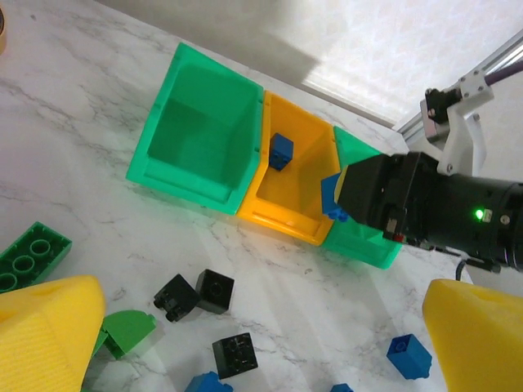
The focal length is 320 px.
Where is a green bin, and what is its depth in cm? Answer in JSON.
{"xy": [197, 154], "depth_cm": 40.9}
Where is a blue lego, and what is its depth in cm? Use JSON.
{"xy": [407, 354], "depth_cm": 38.4}
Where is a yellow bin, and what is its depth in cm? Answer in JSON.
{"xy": [291, 216], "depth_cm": 37.9}
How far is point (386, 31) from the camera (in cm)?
60.5
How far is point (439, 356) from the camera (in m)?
0.089
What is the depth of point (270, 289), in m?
0.363
